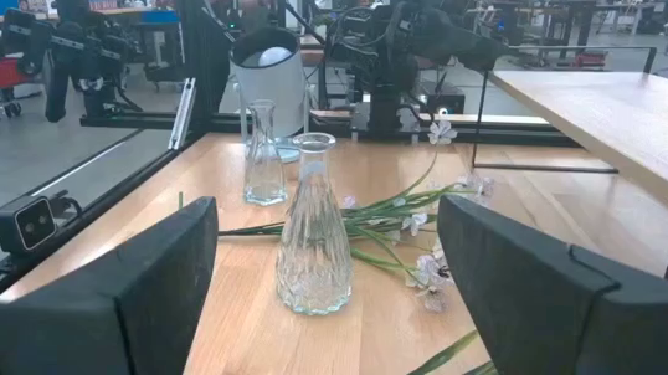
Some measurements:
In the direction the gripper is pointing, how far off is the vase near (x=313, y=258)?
7 inches
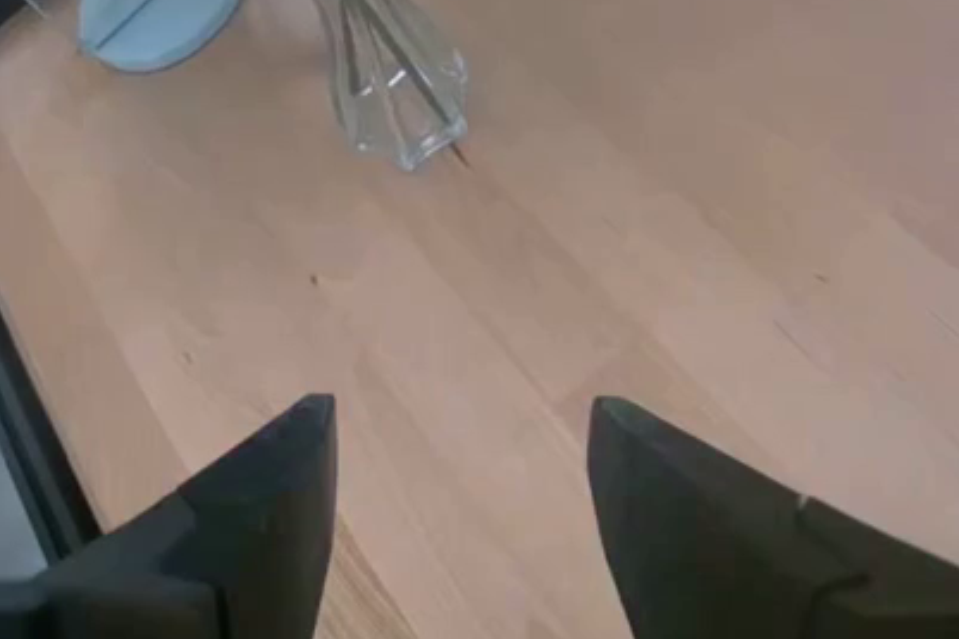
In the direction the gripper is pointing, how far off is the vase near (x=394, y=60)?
12 inches
